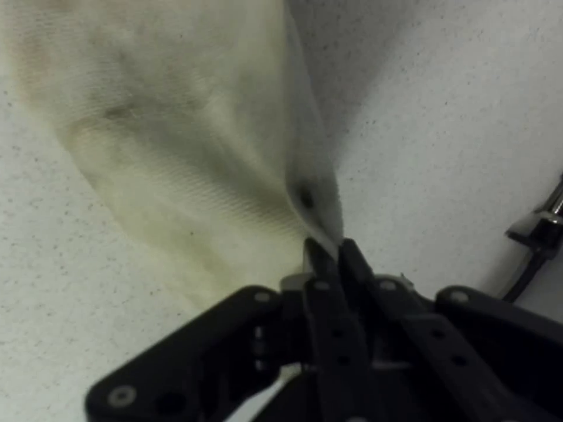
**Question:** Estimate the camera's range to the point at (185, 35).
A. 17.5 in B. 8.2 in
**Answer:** B

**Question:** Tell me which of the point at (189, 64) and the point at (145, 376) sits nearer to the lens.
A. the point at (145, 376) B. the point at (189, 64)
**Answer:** A

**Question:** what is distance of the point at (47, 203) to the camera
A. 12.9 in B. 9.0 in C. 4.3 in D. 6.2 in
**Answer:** B

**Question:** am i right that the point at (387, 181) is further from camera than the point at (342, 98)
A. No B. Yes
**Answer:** B

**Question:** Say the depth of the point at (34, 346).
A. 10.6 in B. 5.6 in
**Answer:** A

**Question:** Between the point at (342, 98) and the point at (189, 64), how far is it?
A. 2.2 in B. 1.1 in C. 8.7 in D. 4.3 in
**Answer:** D

